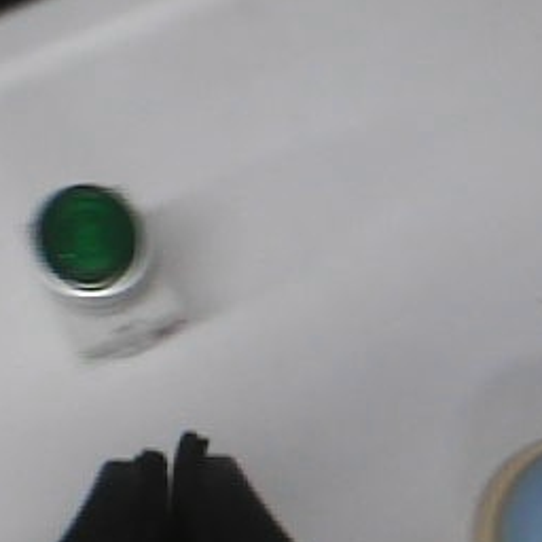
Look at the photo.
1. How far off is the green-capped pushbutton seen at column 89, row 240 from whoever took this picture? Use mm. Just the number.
225
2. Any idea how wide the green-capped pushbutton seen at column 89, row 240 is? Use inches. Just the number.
0.9
